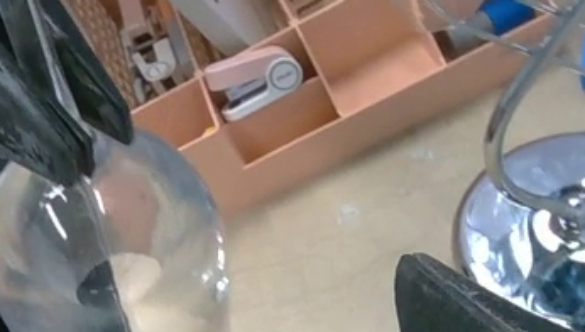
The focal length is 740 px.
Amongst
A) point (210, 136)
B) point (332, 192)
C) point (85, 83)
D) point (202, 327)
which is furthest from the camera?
point (332, 192)

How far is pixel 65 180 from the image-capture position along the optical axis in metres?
0.163

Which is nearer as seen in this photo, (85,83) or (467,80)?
(85,83)

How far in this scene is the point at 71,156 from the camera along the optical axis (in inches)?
6.24

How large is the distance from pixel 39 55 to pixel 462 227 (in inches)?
14.54

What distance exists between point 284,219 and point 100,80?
1.309 feet

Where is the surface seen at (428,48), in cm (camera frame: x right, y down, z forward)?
(9.8, -8.6, 56.4)

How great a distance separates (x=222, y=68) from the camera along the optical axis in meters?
0.531

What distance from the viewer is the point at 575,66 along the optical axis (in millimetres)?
535

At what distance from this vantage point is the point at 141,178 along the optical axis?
178 millimetres

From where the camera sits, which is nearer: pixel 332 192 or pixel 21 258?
pixel 21 258

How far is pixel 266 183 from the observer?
55.8 centimetres

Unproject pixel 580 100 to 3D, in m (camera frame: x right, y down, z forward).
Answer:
(0.194, -0.044, 0.531)

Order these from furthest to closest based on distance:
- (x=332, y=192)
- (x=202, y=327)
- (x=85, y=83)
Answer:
1. (x=332, y=192)
2. (x=202, y=327)
3. (x=85, y=83)

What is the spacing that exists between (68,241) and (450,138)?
1.346ft

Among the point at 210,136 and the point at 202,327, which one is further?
the point at 210,136

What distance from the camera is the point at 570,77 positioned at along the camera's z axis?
546 mm

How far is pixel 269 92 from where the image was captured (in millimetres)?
537

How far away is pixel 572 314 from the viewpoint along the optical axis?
0.424 metres

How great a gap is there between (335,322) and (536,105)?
8.23 inches

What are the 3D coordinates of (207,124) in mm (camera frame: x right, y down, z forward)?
(-68, -32, 568)

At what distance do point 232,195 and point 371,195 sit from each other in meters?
0.103
